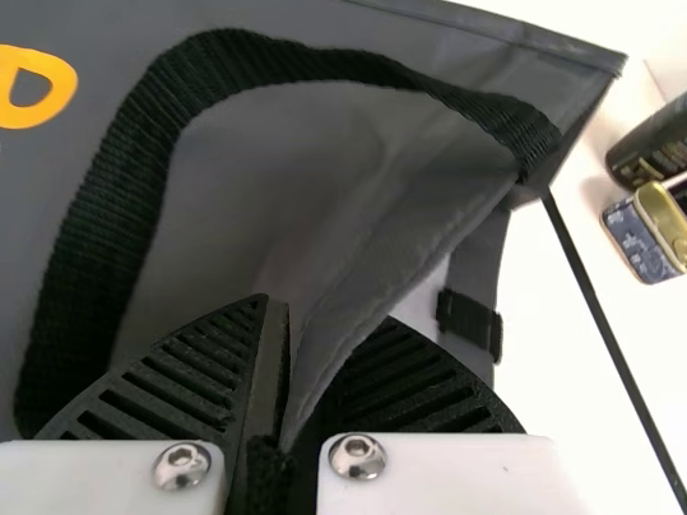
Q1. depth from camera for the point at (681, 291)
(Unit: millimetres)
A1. 546 millimetres.

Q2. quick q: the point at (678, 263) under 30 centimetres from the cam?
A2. No.

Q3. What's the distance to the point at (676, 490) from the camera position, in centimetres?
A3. 44.5 centimetres.

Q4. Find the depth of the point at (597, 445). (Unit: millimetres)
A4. 429 millimetres.

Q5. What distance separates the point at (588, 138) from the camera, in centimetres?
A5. 58.5 centimetres.

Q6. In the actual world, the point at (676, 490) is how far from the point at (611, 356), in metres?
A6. 0.127 metres.

